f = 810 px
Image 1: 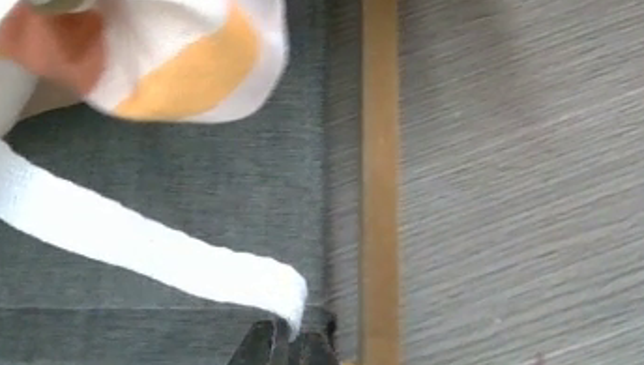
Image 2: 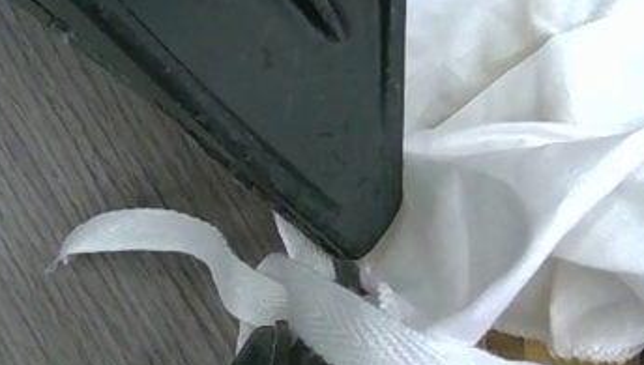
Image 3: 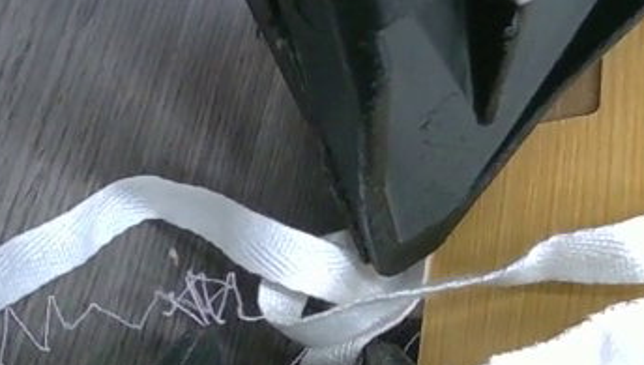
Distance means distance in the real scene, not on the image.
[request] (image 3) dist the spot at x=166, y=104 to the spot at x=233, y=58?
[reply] 2.5 centimeters
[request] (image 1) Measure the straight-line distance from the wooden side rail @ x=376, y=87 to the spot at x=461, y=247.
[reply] 10.6 centimeters
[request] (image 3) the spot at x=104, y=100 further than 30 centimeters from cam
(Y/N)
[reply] N
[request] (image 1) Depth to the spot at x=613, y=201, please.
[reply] 31.9 centimeters
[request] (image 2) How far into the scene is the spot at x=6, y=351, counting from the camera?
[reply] 18.9 centimeters
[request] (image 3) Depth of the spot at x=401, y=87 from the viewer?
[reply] 10.7 centimeters
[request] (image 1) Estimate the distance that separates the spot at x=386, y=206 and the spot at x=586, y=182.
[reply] 13.5 centimeters
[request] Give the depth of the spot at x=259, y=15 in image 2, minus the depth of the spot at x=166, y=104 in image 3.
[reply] -6.6 centimeters
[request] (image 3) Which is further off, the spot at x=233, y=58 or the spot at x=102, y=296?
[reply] the spot at x=233, y=58
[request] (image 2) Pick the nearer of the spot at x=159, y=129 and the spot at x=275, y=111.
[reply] the spot at x=275, y=111
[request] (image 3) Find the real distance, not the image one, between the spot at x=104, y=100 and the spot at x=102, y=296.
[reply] 3.9 centimeters
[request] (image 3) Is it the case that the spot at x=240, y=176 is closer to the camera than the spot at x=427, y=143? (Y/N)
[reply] N
